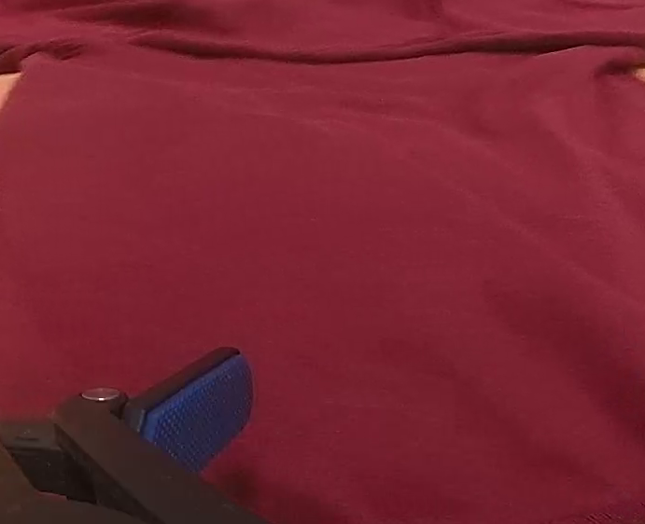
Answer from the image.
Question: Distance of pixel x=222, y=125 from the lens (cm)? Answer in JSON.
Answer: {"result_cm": 25.5}

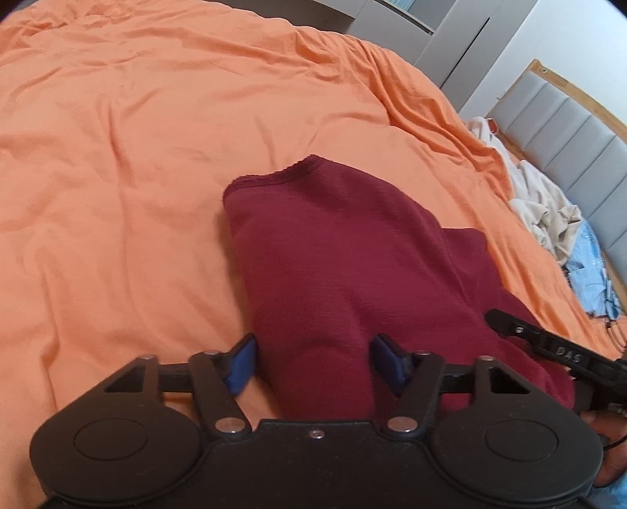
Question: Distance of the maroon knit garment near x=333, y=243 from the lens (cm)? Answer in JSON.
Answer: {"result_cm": 18.8}

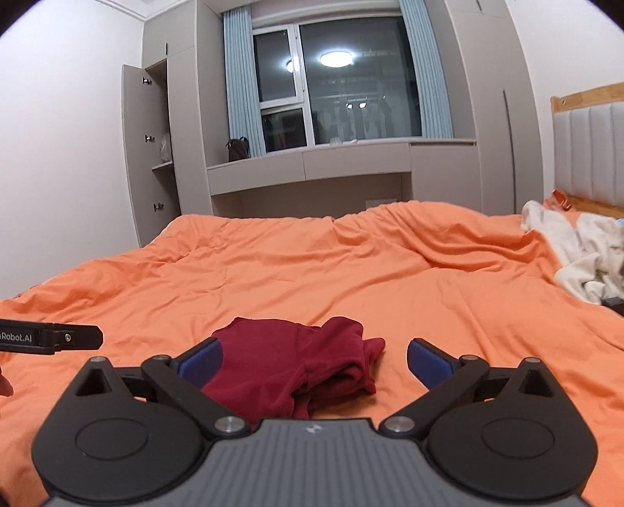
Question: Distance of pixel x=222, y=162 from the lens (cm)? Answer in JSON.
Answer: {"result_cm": 212.8}

